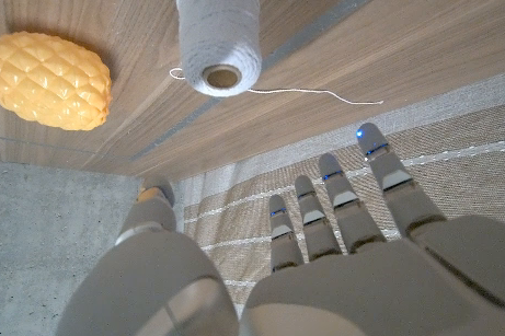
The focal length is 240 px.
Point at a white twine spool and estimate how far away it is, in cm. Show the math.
Position in the image: (218, 11)
Opposite edges: (180, 44), (258, 40)
Span in the image = sqrt((258 - 180)^2 + (44 - 40)^2) = 78 px
True span ≈ 4.5 cm
Distance = focal length * true span / span in the image = 240 * 4.5 / 78 = 13.8 cm
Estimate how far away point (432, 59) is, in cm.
30.1
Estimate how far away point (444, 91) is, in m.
0.36
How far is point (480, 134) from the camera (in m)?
0.34
